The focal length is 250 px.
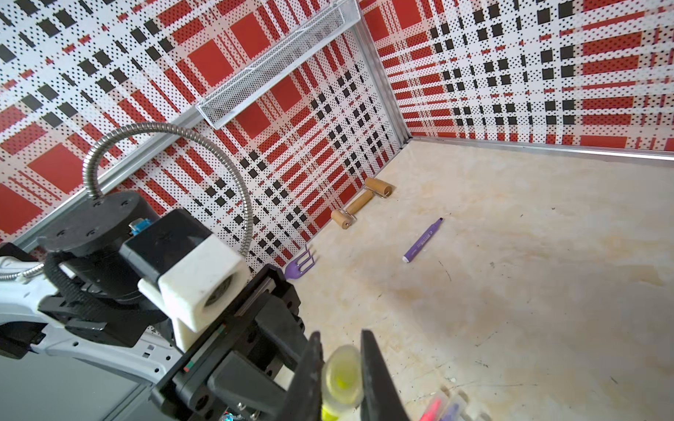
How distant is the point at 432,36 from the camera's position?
0.59 metres

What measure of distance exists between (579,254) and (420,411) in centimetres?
31.7

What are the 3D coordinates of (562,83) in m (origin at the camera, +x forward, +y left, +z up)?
(0.465, -0.436, 0.229)

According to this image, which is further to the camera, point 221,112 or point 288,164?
point 288,164

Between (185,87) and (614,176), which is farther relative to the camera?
(185,87)

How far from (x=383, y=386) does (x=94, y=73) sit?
2.301 feet

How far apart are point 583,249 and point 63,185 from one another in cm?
93.7

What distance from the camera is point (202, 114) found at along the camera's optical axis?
21.58 inches

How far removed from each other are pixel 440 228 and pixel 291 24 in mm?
597

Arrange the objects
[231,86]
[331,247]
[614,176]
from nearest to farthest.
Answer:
[614,176] < [231,86] < [331,247]

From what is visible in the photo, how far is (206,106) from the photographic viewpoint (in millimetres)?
548

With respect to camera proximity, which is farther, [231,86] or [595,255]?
[231,86]

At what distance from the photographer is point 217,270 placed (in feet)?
0.37

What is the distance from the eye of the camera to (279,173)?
72.3 centimetres

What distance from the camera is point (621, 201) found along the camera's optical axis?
378 millimetres

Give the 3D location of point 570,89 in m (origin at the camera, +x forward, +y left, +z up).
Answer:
(0.463, -0.450, 0.217)

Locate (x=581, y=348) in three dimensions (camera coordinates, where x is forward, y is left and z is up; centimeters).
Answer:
(29.6, -29.9, -15.7)

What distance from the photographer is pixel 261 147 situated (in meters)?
0.68

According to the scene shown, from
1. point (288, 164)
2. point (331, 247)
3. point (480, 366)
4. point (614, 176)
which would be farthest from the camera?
point (288, 164)

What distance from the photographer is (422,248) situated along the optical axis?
0.51 m

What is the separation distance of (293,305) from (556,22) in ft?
1.95

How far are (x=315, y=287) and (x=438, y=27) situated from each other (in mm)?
638

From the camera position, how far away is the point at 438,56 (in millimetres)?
613
